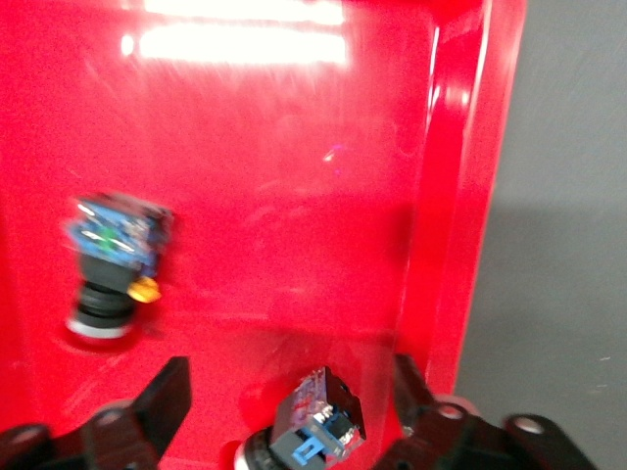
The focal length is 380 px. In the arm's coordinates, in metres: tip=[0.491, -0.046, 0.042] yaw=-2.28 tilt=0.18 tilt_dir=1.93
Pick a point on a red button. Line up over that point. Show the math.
Red button: at (313, 426)
Spot straight below the gripper: (304, 333)
Gap right in the picture ≈ 0.009 m
Gap up in the picture ≈ -0.024 m
Picture right, in the arm's axes = (cos(yaw), sin(yaw)) = (cos(-2.28), sin(-2.28)) = (-0.651, -0.759)
Picture up, in the arm's axes = (-sin(yaw), cos(yaw)) = (0.759, -0.651)
Move = gap right · picture right + gap up · picture up = 0.009 · (-0.651, -0.759) + (-0.024) · (0.759, -0.651) = (-0.024, 0.009) m
New position = tip + move = (0.491, -0.046) + (-0.024, 0.009) = (0.467, -0.037) m
Distance to move = √((-0.024)² + 0.009²) = 0.026 m
Lined up before moving (within 0.02 m)? 0.026 ≥ 0.02, so no
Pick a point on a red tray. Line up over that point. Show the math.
Red tray: at (295, 147)
Spot straight below the gripper: (304, 333)
Gap right in the picture ≈ -0.001 m
Gap up in the picture ≈ 0.099 m
Picture right, in the arm's axes = (cos(yaw), sin(yaw)) = (cos(-2.28), sin(-2.28)) = (-0.651, -0.759)
Picture up, in the arm's axes = (-sin(yaw), cos(yaw)) = (0.759, -0.651)
Move = gap right · picture right + gap up · picture up = -0.001 · (-0.651, -0.759) + 0.099 · (0.759, -0.651) = (0.076, -0.064) m
New position = tip + move = (0.491, -0.046) + (0.076, -0.064) = (0.567, -0.110) m
Distance to move = √(0.076² + (-0.064)²) = 0.099 m
Lined up before moving (within 0.02 m)? 0.099 ≥ 0.02, so no
